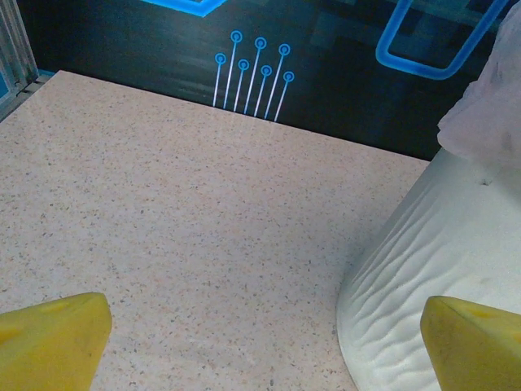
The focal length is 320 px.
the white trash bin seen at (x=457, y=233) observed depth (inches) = 7.3
